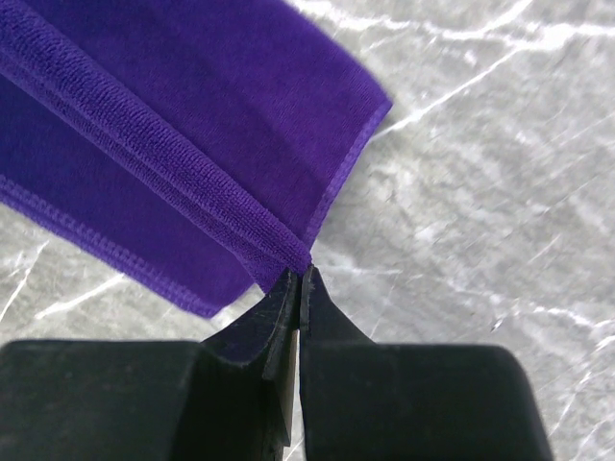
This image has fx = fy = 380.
Q1. How far apart are pixel x=597, y=181 and pixel x=578, y=296 in real space, point to point? (Unit: inches) Digits only.
A1. 3.2

Q2. Distance between pixel x=233, y=135 and pixel x=223, y=67 please
(Unit: inches) Digits only.
A2. 1.4

Q3. Pixel x=191, y=21 further away than pixel x=597, y=181?
A3. no

Q4. Pixel x=223, y=67 is how far from the camera? (Unit: inches) Digits only.
A4. 7.9

Q5. camera to pixel x=233, y=135 longer than camera to pixel x=578, y=296?
A5. no

